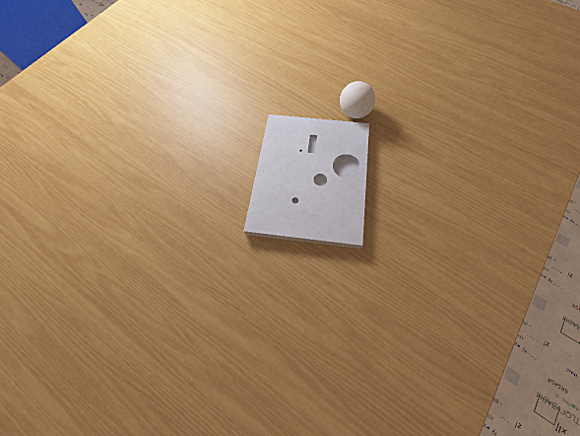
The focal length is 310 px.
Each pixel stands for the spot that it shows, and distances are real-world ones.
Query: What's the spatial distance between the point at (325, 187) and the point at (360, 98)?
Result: 15cm
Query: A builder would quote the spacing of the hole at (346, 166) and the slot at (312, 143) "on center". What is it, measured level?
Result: 7cm
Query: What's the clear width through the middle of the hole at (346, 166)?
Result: 4cm
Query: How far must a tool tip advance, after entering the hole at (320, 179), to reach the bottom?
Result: 1cm
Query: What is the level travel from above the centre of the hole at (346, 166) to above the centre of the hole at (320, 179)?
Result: 5cm
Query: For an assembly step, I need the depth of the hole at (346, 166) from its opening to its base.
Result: 1cm
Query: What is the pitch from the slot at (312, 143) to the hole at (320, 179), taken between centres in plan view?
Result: 6cm
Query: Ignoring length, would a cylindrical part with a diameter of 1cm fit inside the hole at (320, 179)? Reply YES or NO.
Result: YES
